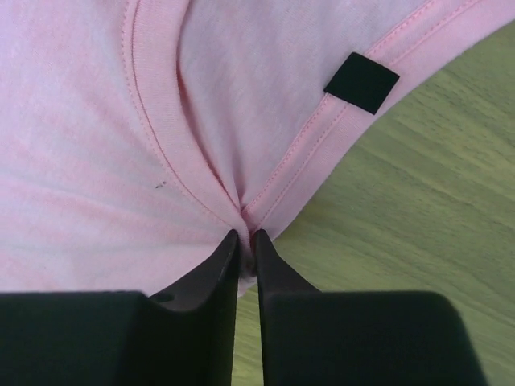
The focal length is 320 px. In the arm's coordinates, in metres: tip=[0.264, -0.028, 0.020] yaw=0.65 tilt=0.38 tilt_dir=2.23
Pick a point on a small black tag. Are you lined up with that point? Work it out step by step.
Small black tag: pixel (362, 81)
Spot straight below the gripper: (248, 234)
Gap right in the picture ≈ 0.044 m
Gap up in the picture ≈ 0.068 m
Picture right, in the arm's axes = (cos(yaw), sin(yaw)) = (cos(0.65), sin(0.65)) = (0.796, 0.605)
Picture up, in the arm's axes = (-sin(yaw), cos(yaw)) = (-0.605, 0.796)
Move = gap right · picture right + gap up · picture up = 0.044 · (0.796, 0.605) + 0.068 · (-0.605, 0.796) = (-0.006, 0.081) m
New position = tip + move = (0.264, -0.028) + (-0.006, 0.081) = (0.258, 0.053) m
Distance to move = √((-0.006)² + 0.081²) = 0.081 m
Lined up (within 0.02 m)? 0.081 ≥ 0.02, so no
